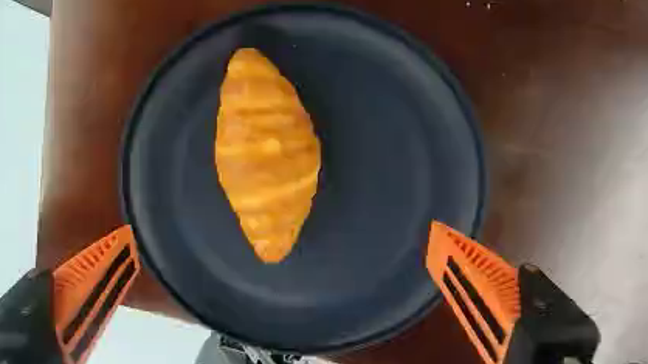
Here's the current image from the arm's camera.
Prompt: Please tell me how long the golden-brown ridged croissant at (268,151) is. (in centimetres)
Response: 13.6 centimeters

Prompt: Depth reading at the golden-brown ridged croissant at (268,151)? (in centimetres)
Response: 22.0 centimeters

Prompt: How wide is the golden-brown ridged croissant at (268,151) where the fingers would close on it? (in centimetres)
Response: 6.5 centimeters

